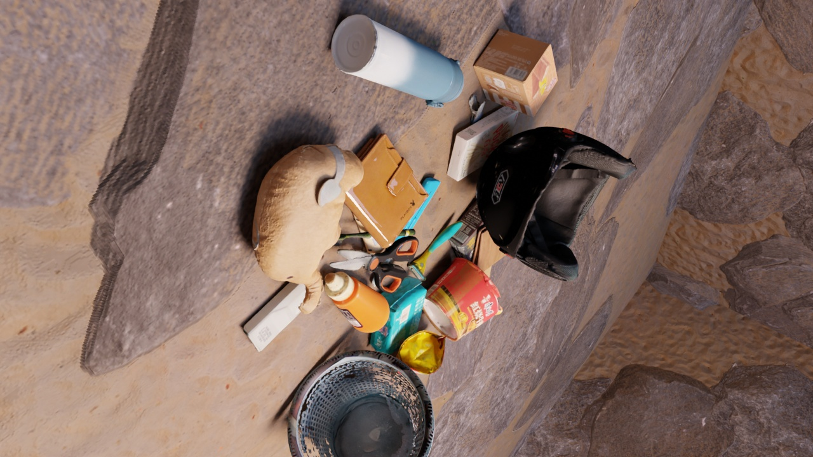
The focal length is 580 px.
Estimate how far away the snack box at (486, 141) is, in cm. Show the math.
Opposite edges: (513, 109), (447, 176)
Real span ≈ 16.0 cm
Span in the image = √((513 − 447)² + (176 − 109)²) = 94 px
Depth = focal length × real span ÷ span in the image = 580 × 16.0 ÷ 94 = 98.7 cm
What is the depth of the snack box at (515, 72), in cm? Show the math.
Opposite edges: (478, 57), (554, 86)
Real span ≈ 12.8 cm
Span in the image = √((554 − 478)² + (86 − 57)²) = 81 px
Depth = focal length × real span ÷ span in the image = 580 × 12.8 ÷ 81 = 91.7 cm
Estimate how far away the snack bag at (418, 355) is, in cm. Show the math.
Opposite edges: (400, 345), (442, 362)
Real span ≈ 8.4 cm
Span in the image = √((442 − 400)² + (362 − 345)²) = 45 px
Depth = focal length × real span ÷ span in the image = 580 × 8.4 ÷ 45 = 108.3 cm
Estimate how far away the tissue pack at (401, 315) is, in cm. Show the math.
Opposite edges: (409, 276), (388, 354)
Real span ≈ 14.2 cm
Span in the image = √((409 − 388)² + (354 − 276)²) = 81 px
Depth = focal length × real span ÷ span in the image = 580 × 14.2 ÷ 81 = 101.7 cm
